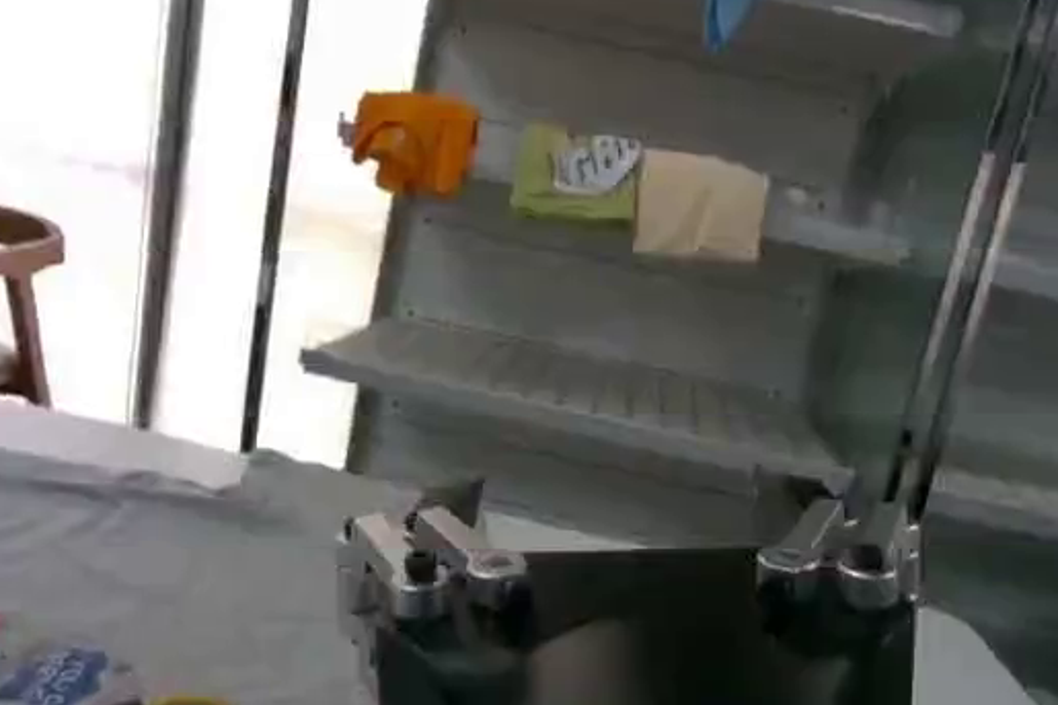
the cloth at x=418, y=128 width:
0.178 m.
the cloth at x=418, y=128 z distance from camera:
1.011 m.
